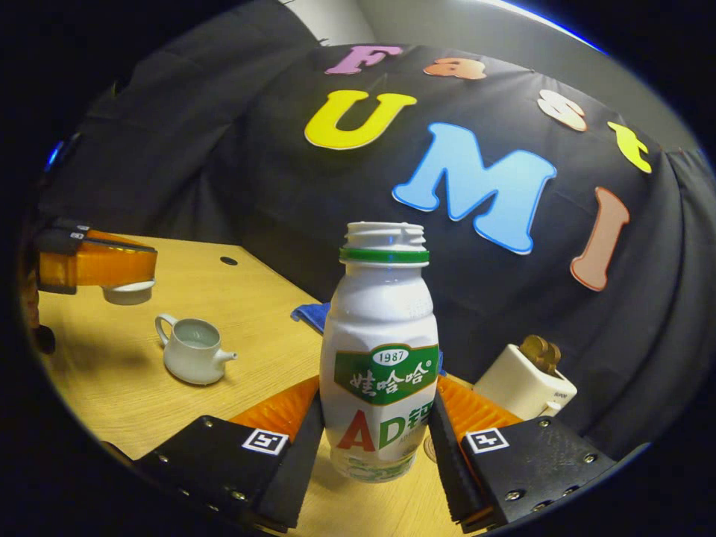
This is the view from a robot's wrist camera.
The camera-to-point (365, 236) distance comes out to 9.3 cm.
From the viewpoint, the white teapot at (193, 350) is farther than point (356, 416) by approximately 9.7 cm.
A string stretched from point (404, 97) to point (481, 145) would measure 28.4 cm.
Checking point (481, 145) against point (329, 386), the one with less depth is point (329, 386).
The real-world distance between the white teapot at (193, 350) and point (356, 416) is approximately 19.2 cm.
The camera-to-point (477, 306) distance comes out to 47.4 cm.
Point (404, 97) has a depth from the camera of 50.5 cm.
